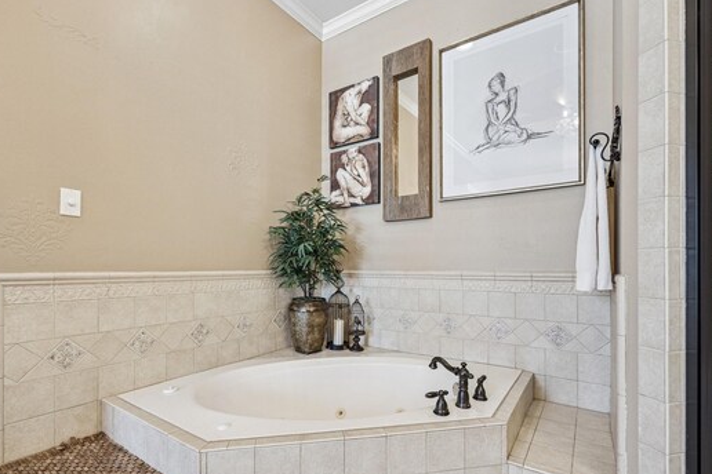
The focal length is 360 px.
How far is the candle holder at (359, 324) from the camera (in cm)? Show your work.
Opposite edges: (359, 296), (357, 351)
Actual size ≈ 38.6 cm
Size in pixels = √((359 - 357)² + (351 - 296)²) = 55 px
Depth = focal length × actual size / size in pixels = 360 × 38.6 / 55 = 252.7 cm
